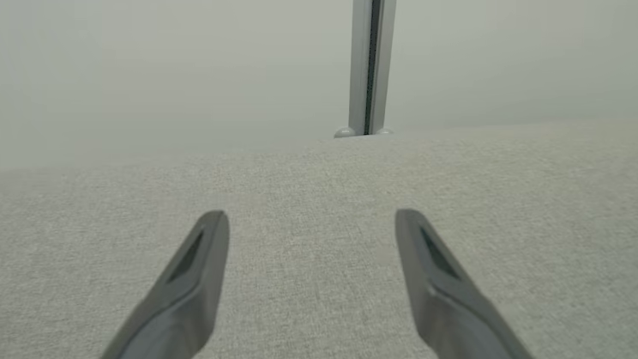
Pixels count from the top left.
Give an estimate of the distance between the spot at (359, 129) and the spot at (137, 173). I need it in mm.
468 mm
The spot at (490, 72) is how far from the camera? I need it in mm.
721 mm
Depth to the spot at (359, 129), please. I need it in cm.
75.3 cm
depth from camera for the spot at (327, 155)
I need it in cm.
37.7 cm
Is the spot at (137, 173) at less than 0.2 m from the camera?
no
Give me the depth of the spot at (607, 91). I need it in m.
0.771 m
